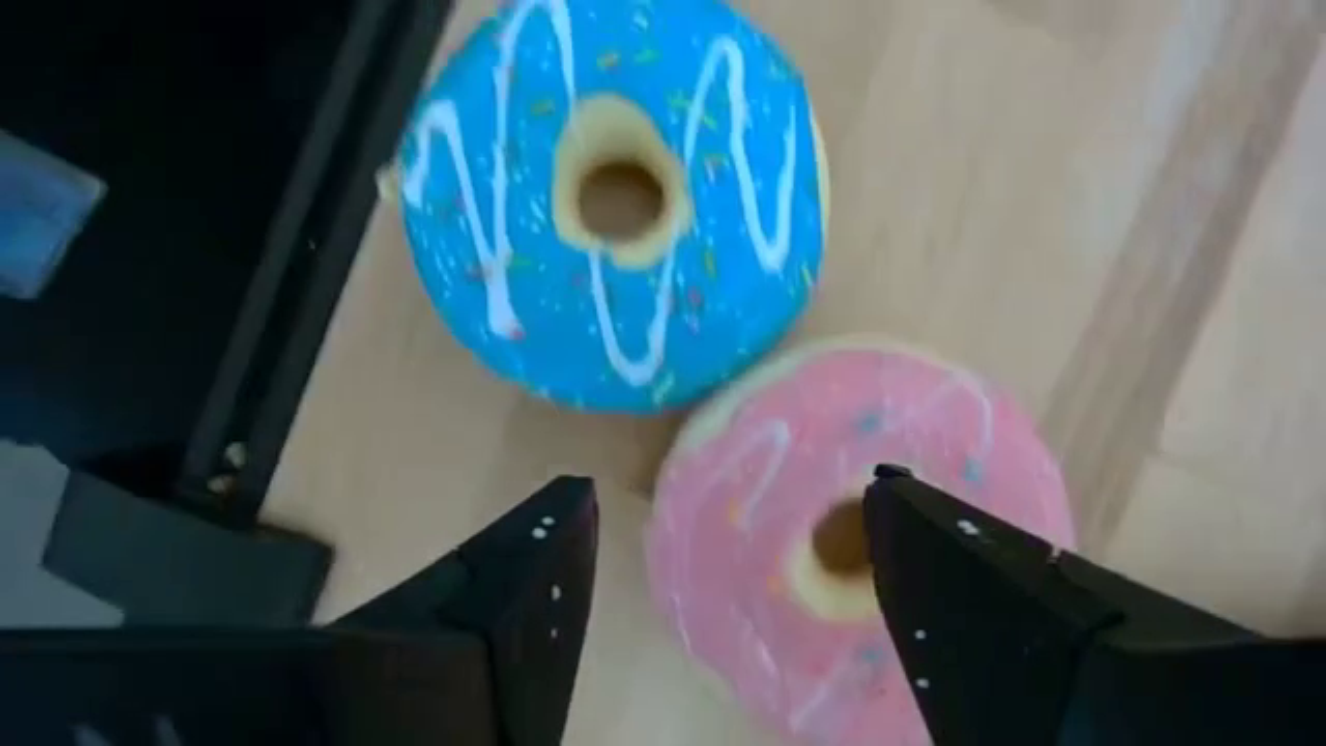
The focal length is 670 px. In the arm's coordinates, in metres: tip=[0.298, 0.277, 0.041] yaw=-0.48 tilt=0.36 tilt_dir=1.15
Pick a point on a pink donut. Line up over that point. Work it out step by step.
Pink donut: at (854, 405)
Spot straight below the gripper: (723, 476)
Gap right in the picture ~ 0.024 m
Gap up in the picture ~ 0.014 m
Picture right, in the arm's axes = (cos(yaw), sin(yaw)) = (cos(-0.48), sin(-0.48)) = (0.887, -0.462)
Picture up, in the arm's axes = (-sin(yaw), cos(yaw)) = (0.462, 0.887)
Move = gap right * picture right + gap up * picture up = 0.024 * (0.887, -0.462) + 0.014 * (0.462, 0.887) = (0.028, 0.001) m
New position = tip + move = (0.298, 0.277) + (0.028, 0.001) = (0.326, 0.278) m
Distance to move = sqrt(0.028**2 + 0.001**2) = 0.028 m
Lined up to begin with (within 0.02 m)? 0.028 >= 0.02, so no
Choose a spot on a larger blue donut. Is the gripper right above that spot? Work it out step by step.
Larger blue donut: at (618, 334)
Spot straight below the gripper: (723, 476)
Gap right in the picture ~ -0.019 m
Gap up in the picture ~ 0.026 m
Picture right, in the arm's axes = (cos(yaw), sin(yaw)) = (cos(-0.48), sin(-0.48)) = (0.887, -0.462)
Picture up, in the arm's axes = (-sin(yaw), cos(yaw)) = (0.462, 0.887)
Move = gap right * picture right + gap up * picture up = -0.019 * (0.887, -0.462) + 0.026 * (0.462, 0.887) = (-0.005, 0.032) m
New position = tip + move = (0.298, 0.277) + (-0.005, 0.032) = (0.293, 0.309) m
Distance to move = sqrt((-0.005)**2 + 0.032**2) = 0.032 m
Lined up (within 0.02 m)? 0.032 >= 0.02, so no
